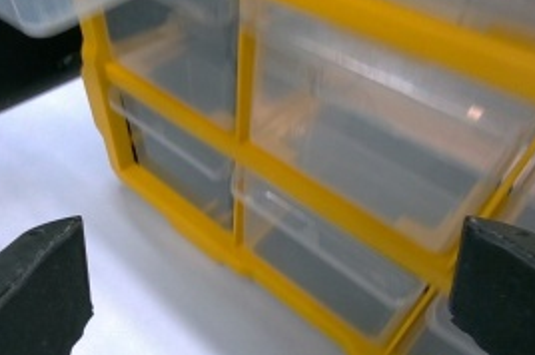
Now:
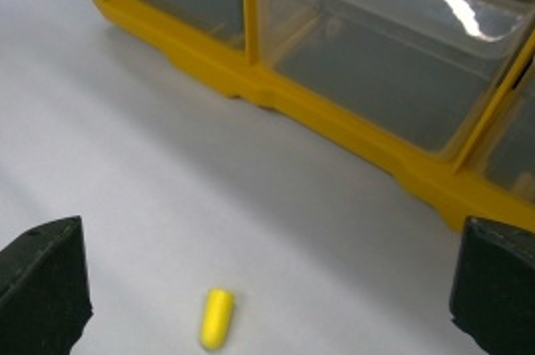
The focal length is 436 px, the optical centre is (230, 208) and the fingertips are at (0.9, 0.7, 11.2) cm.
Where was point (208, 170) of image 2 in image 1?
[197, 329]
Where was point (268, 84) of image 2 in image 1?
[249, 263]
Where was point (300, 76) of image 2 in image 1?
[274, 261]
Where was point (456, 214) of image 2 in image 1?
out of view
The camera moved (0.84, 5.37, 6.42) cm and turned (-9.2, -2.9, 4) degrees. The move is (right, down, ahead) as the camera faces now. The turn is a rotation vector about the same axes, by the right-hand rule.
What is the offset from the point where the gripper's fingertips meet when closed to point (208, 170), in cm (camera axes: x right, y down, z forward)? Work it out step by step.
Match in image 1: (197, 329)
Lens distortion: small
With the camera's turn undone = (197, 329) rotated by (9.2, 2.9, -4) degrees = (226, 257)
Parallax in y = 257 - 170 = 87 px
Pixels from centre = 257 - 208 = 49 px
Depth = (focal length * move down - pixels from centre * move ahead) / parallax = (436 * 5.37 - 49 * 6.42) / 87 = (2341.32 - 314.58) / 87 = 2026.74 / 87 = 23.3 cm
Right of the camera = (x - centre x) * depth / focal length = (208 - 230) * 23.3 / 436 = -1.2 cm
Down from the camera = (y - centre y) * depth / focal length = (170 - 208) * 23.3 / 436 = -2.0 cm
From the fingertips = (right, down, depth) - fingertips = (-1.2, -2.0, 23.3) - (0.9, 0.7, 11.2) = (-2.1, -2.7, 12.1) cm
Between the fingers? no
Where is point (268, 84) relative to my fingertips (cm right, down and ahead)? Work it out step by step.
Match in image 1: (249, 263)
Lens distortion: small
With the camera's turn undone = (249, 263) rotated by (9.2, 2.9, -4) degrees = (272, 191)
Parallax in y = 191 - 84 = 107 px
Pixels from centre = 191 - 208 = -17 px
Depth = (focal length * move down - pixels from centre * move ahead) / parallax = (436 * 5.37 - (-17) * 6.42) / 107 = (2341.32 - (-109.14)) / 107 = 2450.46 / 107 = 22.9 cm
Right of the camera = (x - centre x) * depth / focal length = (268 - 230) * 22.9 / 436 = 2.0 cm
Down from the camera = (y - centre y) * depth / focal length = (84 - 208) * 22.9 / 436 = -6.5 cm
From the fingertips = (right, down, depth) - fingertips = (2.0, -6.5, 22.9) - (0.9, 0.7, 11.2) = (1.1, -7.2, 11.7) cm
Between the fingers? no
